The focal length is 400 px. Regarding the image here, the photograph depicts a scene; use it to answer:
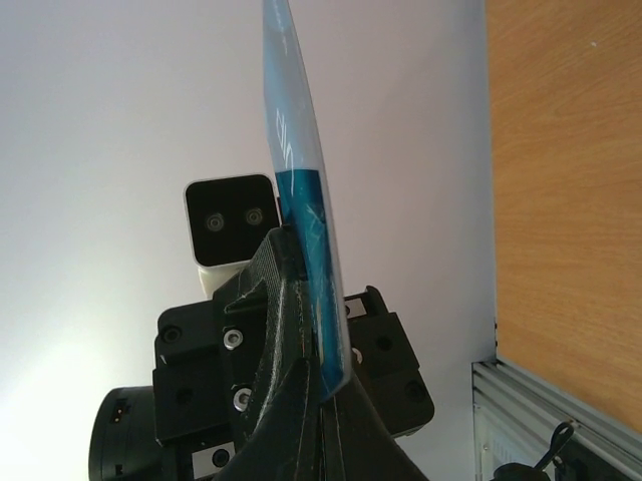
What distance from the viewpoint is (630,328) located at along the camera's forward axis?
380 millimetres

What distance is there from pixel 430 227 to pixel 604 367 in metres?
0.321

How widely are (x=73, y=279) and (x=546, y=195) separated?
0.673 meters

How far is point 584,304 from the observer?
435 millimetres

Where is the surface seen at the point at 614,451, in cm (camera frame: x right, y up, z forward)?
(30.9, -22.3, 40.7)

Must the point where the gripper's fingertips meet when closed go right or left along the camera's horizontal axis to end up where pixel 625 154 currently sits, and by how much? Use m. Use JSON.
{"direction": "right", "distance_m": 0.293}

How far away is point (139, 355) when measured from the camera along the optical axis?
23.98 inches

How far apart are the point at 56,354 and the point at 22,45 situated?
0.462 metres

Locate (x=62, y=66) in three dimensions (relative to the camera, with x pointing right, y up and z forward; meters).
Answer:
(-0.382, 0.256, 0.583)

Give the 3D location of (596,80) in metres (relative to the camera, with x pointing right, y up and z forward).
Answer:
(0.287, 0.162, 0.402)

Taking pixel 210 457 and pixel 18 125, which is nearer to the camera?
pixel 210 457

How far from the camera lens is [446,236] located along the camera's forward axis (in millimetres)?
676

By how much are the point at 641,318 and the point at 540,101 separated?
275mm

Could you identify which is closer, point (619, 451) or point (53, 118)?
point (619, 451)

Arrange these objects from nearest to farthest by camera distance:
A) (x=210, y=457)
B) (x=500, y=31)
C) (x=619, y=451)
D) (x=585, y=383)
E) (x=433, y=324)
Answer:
(x=210, y=457), (x=619, y=451), (x=585, y=383), (x=500, y=31), (x=433, y=324)

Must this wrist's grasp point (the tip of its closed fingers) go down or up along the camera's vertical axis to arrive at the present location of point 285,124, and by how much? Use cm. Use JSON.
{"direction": "up", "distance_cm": 5.8}

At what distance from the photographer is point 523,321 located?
1.802ft

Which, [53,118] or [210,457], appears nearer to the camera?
[210,457]

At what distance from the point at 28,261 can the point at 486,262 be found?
73.2 centimetres

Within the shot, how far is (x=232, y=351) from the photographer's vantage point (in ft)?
0.450

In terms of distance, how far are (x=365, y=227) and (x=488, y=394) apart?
1.125 feet

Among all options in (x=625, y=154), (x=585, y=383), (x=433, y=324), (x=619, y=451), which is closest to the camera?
(x=625, y=154)

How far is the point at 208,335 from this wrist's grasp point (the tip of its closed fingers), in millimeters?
71

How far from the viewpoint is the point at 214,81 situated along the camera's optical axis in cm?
61.8

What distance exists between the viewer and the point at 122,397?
0.210 m

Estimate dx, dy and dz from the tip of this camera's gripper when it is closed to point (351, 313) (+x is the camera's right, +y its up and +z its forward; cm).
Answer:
(1.4, 0.0, 8.1)

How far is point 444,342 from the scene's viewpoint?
2.243ft
